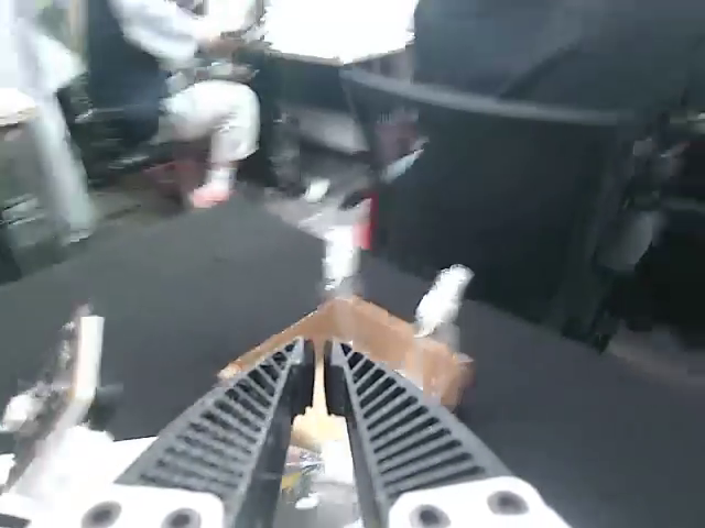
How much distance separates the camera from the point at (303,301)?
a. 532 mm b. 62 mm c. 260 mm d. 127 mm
a

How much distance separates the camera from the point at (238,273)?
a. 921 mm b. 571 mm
b

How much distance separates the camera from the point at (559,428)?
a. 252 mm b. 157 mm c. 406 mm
c

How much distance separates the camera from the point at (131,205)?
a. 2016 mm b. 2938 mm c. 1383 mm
a

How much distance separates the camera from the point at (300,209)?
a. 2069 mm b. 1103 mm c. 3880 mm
a

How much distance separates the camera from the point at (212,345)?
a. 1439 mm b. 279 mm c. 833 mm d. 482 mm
d

